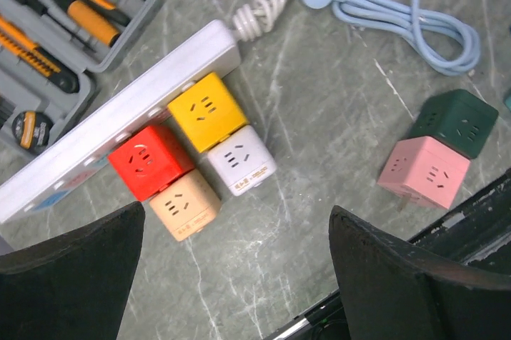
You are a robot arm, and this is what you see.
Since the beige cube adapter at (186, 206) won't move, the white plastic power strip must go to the right in the image to meet it.
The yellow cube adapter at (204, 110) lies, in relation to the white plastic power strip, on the right side of it in the image.
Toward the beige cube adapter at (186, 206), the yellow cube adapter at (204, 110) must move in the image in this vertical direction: down.
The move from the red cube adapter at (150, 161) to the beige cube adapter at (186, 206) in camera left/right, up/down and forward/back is 0.034 meters right, 0.048 meters down and 0.015 meters forward.
